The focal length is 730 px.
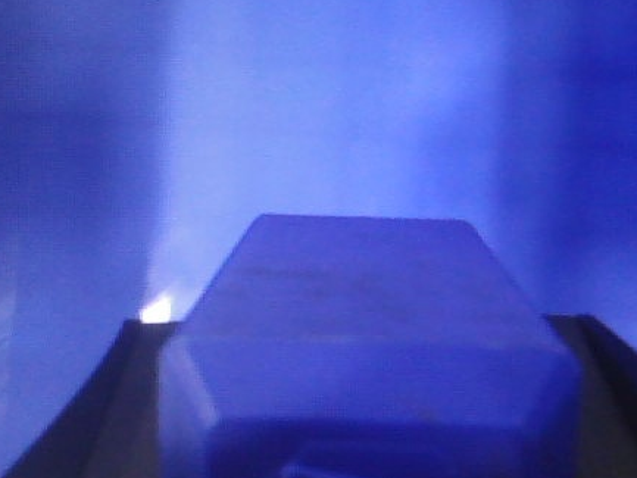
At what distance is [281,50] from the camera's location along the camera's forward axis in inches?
9.24

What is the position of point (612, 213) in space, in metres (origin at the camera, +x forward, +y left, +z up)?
(0.234, -0.096, 0.008)

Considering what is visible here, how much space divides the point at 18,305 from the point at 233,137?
8.5 cm

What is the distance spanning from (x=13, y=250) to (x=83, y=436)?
172 mm

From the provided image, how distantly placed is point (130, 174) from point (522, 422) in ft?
0.624

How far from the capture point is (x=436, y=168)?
0.236 metres

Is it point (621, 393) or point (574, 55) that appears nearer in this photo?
point (621, 393)

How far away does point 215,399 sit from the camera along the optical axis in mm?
70

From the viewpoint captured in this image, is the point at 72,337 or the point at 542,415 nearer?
the point at 542,415

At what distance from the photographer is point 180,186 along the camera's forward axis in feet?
0.778

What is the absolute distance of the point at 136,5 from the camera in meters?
0.235

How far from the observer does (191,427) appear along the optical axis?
7.0cm

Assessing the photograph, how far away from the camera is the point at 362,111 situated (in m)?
0.235

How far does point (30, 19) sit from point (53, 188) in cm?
5.5

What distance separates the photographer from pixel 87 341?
0.785 ft

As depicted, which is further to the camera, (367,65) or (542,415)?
(367,65)

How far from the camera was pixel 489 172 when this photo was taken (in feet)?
0.772

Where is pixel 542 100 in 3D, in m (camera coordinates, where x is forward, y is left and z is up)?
(0.234, -0.074, 0.046)

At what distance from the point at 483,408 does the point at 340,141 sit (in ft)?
0.566

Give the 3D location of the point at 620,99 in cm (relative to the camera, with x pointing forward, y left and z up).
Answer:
(23.3, -10.0, 4.6)
